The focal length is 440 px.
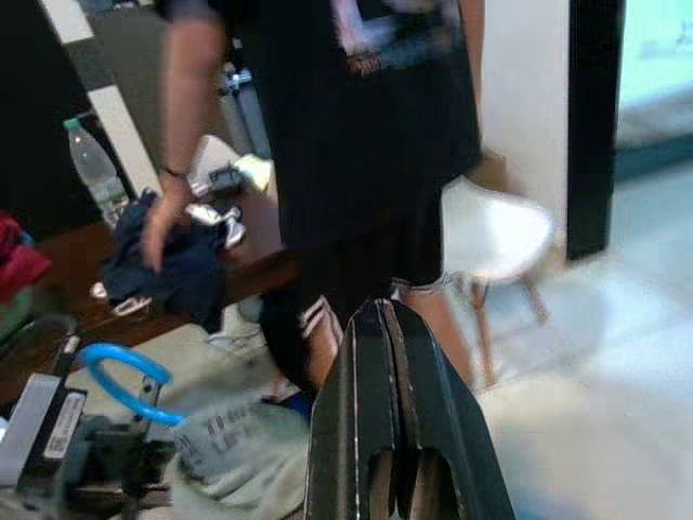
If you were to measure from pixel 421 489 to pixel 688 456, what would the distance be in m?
1.13

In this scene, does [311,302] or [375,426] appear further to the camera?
[311,302]

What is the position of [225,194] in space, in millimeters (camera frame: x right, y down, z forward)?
(-301, -147, 1089)

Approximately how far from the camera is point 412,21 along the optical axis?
0.58m

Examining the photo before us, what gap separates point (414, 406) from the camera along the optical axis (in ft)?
0.23

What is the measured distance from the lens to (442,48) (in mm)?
610

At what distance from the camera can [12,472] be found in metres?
0.21

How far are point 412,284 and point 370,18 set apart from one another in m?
0.47

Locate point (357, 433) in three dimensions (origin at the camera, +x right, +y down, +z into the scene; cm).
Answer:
(0.2, 2.9, 6.8)

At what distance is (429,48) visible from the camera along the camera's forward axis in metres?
0.60

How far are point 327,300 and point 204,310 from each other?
0.671 ft

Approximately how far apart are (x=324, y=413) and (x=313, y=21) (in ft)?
1.83

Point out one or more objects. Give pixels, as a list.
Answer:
- white chair (494,233)
- person (357,120)

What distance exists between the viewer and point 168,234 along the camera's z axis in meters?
0.71

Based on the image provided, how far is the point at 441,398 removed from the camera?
0.239ft

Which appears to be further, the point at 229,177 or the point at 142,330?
the point at 229,177

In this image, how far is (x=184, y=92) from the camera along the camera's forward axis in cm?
58.4

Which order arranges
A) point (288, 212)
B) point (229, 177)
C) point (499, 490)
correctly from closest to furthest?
point (499, 490), point (288, 212), point (229, 177)
